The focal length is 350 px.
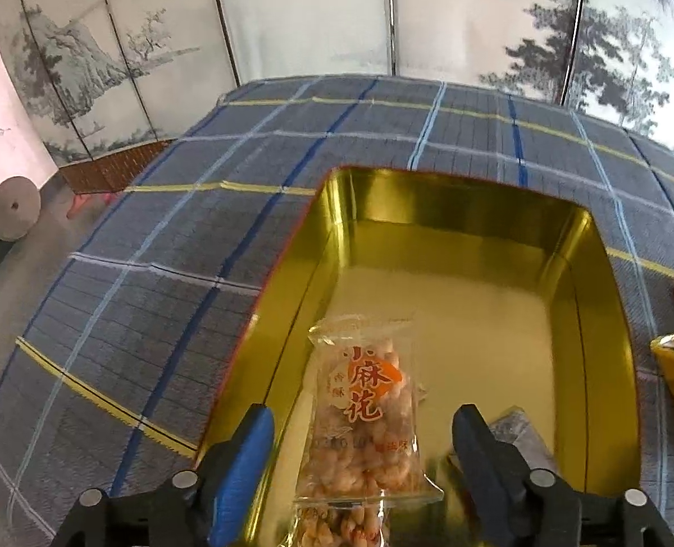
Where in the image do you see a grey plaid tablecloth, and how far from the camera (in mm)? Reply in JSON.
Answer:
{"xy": [140, 288], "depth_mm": 244}

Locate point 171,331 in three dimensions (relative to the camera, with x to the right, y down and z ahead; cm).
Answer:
(-11.2, 3.6, 21.2)

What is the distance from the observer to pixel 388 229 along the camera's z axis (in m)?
0.243

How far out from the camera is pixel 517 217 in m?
0.206

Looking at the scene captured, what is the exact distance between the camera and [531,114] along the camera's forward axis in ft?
1.271

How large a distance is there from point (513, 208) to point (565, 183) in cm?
13.8

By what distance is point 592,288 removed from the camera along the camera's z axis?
0.538 feet

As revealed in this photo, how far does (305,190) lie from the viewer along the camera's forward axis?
293 mm

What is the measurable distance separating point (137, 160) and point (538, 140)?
1.618 meters

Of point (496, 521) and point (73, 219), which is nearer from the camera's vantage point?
point (496, 521)

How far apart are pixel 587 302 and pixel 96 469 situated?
320 mm

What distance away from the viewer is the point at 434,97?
0.422 meters

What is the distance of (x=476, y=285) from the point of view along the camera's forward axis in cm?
20.6

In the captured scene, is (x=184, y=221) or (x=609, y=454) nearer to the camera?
(x=609, y=454)

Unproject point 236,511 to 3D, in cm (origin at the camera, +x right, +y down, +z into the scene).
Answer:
(-2.7, 5.9, 7.0)

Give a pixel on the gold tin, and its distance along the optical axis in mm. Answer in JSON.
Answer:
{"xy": [595, 299], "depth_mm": 160}

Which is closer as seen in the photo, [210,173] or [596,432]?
[596,432]

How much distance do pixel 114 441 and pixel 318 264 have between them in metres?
0.175

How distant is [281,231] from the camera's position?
0.261m
